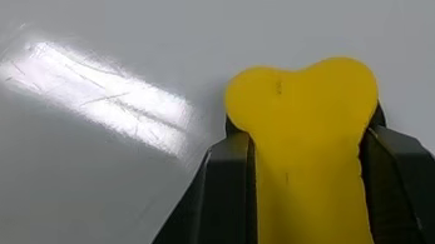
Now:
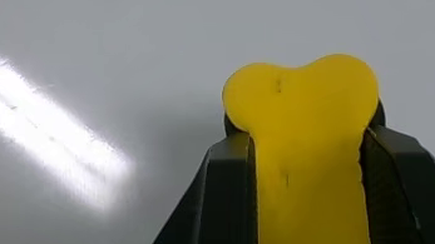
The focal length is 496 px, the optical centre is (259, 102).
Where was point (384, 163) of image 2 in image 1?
on the gripper
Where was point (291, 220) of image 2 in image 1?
moved
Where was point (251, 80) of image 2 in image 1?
moved
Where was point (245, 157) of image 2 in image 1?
on the gripper
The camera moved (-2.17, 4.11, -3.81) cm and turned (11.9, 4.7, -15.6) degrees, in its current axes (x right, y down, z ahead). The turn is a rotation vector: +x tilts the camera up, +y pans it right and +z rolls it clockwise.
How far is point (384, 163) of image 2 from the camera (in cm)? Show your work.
In image 1: it moves with the camera, so can't triangulate
Depth by eye ≈ 8.4 cm
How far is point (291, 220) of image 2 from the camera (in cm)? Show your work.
In image 1: it moved, so can't triangulate
Depth by eye ≈ 9.2 cm
